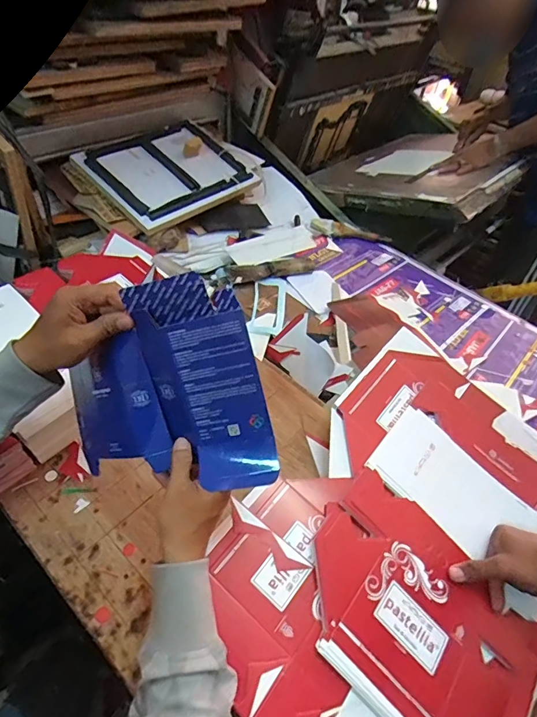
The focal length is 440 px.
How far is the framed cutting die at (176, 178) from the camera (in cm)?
99.0
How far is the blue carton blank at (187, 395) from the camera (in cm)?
47.4
